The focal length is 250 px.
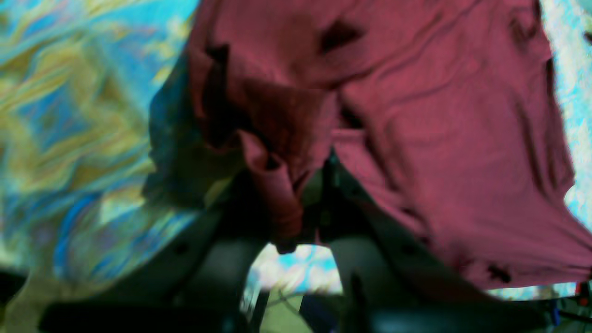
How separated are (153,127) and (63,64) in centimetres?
5.4

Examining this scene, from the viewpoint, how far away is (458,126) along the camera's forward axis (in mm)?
276

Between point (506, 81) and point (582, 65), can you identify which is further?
point (582, 65)

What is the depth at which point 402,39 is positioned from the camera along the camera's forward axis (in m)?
0.24

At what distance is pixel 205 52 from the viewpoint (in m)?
0.16

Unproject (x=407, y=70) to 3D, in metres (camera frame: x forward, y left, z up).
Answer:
(0.239, -0.102, 0.094)

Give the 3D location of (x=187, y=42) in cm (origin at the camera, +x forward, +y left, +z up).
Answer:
(16.7, 7.6, 8.5)

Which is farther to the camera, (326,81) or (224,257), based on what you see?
(326,81)

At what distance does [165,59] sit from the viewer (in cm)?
16.1

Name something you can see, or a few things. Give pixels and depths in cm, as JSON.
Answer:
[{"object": "t-shirt", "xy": [416, 115], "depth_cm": 24.2}]

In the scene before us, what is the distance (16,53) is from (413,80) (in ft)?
0.93

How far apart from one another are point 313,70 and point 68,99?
154 millimetres

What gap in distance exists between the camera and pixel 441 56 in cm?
26.5

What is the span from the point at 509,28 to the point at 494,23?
4.4 cm

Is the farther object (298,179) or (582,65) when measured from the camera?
(582,65)

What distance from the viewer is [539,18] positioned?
375 mm

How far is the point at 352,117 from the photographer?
0.687 feet

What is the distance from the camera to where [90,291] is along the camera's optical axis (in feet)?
0.47
